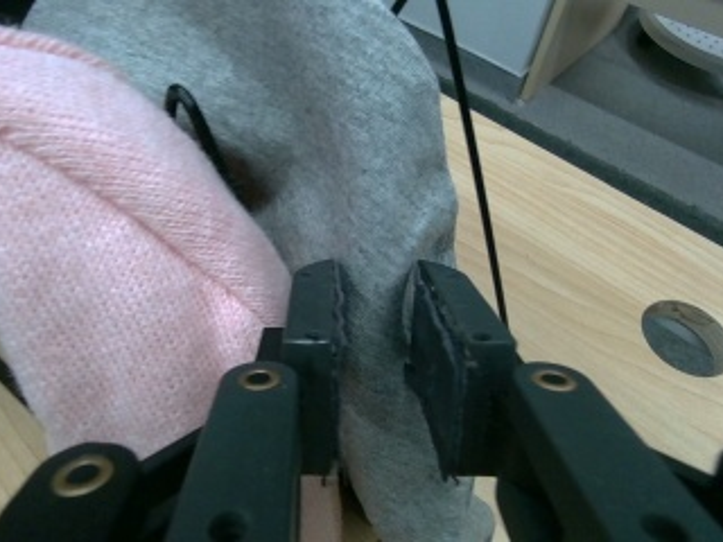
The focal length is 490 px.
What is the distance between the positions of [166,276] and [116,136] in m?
0.027

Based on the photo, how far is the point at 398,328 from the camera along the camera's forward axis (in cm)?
10.1

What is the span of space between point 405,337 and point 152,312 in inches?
1.96

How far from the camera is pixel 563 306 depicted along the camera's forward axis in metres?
0.299

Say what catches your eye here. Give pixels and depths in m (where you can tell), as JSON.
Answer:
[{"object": "grey cloth", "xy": [353, 159]}, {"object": "pink cloth", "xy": [68, 247], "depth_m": 0.083}]

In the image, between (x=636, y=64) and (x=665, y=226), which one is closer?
(x=665, y=226)

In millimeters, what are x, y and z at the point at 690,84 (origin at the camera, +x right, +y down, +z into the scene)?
(961, -547, 1488)

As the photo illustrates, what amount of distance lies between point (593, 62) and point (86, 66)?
5.703 ft

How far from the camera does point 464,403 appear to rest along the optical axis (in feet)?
0.249

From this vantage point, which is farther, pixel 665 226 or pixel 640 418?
pixel 665 226

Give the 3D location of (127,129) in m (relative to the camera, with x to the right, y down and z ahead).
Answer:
(-0.044, -0.026, 0.089)

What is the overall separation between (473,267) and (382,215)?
220 millimetres

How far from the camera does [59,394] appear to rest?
87mm

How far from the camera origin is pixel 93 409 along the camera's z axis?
9.0 cm

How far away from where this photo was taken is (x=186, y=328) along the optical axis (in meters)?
0.092

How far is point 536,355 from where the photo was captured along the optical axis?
27.7cm

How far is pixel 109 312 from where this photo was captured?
0.283ft

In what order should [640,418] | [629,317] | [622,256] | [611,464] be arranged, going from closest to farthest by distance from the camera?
[611,464], [640,418], [629,317], [622,256]
